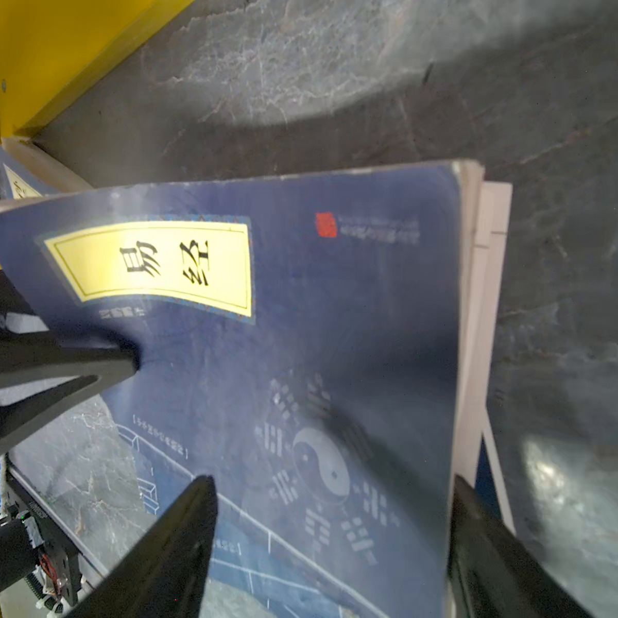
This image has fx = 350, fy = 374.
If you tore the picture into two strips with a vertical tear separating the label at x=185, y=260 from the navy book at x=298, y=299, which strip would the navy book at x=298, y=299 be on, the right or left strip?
right
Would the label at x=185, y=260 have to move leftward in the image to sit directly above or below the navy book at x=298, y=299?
no
